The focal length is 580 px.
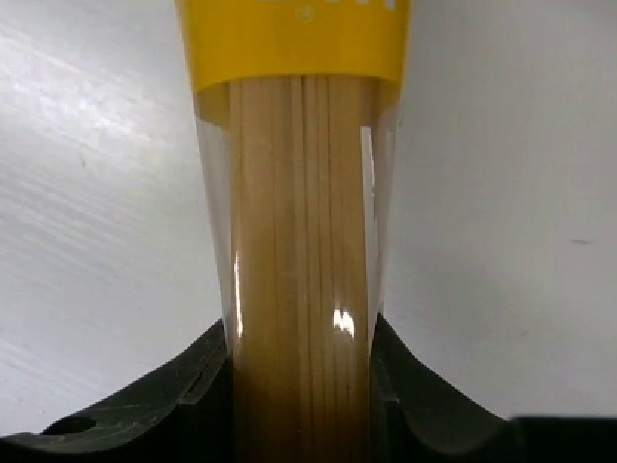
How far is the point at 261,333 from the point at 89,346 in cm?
21.3

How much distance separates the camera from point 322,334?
11.1 centimetres

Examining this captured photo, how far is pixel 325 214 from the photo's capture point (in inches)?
4.60

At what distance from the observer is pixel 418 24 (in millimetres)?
292

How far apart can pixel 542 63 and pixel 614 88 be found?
0.041 m

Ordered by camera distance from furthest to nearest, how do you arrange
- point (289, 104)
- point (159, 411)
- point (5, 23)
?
point (5, 23) → point (289, 104) → point (159, 411)

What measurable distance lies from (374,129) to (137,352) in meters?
0.218

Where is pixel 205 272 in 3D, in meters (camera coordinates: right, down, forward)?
(-0.052, 0.021, 0.296)

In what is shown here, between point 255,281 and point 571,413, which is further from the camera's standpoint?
point 571,413

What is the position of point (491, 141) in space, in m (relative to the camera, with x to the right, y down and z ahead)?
(0.094, -0.046, 0.296)

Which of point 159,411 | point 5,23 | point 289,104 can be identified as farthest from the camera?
point 5,23

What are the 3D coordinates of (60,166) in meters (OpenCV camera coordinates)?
(-0.122, -0.032, 0.291)

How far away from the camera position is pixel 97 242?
29.3cm

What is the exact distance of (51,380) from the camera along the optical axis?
29.6 centimetres

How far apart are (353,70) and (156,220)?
7.75 inches

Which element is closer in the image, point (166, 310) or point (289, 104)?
point (289, 104)

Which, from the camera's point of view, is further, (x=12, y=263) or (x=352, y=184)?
(x=12, y=263)

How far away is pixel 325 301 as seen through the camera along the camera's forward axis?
11.4cm

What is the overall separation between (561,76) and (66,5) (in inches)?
9.83

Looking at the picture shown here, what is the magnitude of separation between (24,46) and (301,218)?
235mm

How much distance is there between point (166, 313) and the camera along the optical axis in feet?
0.972

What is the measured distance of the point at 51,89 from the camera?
28.9 cm

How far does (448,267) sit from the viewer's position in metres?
0.300
